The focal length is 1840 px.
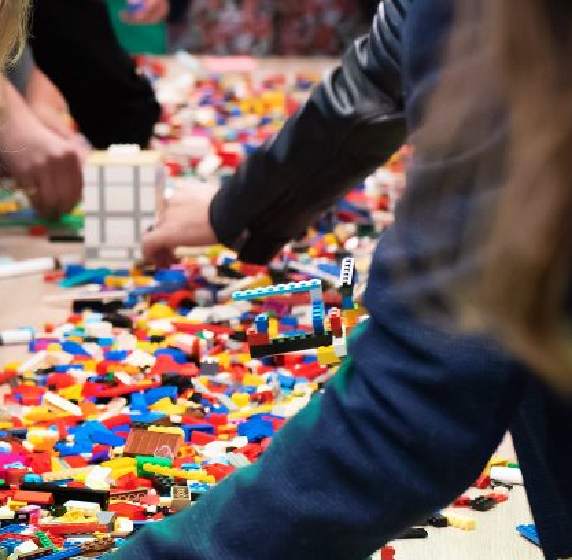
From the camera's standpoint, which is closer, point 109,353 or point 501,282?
point 501,282

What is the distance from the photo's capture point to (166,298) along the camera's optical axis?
300 centimetres

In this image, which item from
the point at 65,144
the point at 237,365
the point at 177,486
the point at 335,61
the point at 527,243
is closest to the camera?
the point at 527,243

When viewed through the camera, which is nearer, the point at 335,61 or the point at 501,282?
the point at 501,282

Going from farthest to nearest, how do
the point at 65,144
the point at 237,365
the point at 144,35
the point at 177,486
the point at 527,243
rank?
1. the point at 144,35
2. the point at 65,144
3. the point at 237,365
4. the point at 177,486
5. the point at 527,243

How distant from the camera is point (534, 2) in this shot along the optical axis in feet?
2.96

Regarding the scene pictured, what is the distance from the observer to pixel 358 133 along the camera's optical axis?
286 cm

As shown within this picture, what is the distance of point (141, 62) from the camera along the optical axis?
476cm

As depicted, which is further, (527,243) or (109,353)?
(109,353)

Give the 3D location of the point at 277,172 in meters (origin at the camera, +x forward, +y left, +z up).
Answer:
(2.95, 0.01, 0.17)

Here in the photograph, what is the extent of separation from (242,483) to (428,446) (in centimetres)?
17

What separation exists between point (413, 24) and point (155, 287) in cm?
155

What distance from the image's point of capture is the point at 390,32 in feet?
8.80

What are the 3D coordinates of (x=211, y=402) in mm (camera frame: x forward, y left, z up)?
(2486, 100, -165)

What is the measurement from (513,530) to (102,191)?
1.28 m

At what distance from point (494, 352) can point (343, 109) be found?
136cm

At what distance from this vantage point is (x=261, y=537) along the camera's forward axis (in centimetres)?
158

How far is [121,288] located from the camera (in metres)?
3.09

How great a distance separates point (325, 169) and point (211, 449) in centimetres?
75

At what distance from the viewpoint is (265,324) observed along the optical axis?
2756mm

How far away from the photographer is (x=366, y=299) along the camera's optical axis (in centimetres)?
159

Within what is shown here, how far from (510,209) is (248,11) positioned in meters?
4.18

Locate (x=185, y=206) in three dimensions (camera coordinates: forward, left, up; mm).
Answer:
(3142, 171, 126)
